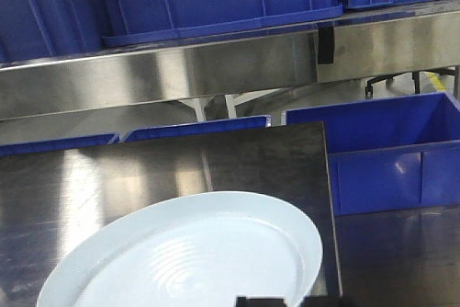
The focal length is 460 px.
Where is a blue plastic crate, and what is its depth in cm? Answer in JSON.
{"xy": [404, 152], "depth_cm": 104.3}
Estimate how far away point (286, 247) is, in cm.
33.3
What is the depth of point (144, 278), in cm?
33.2
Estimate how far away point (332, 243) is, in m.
0.34
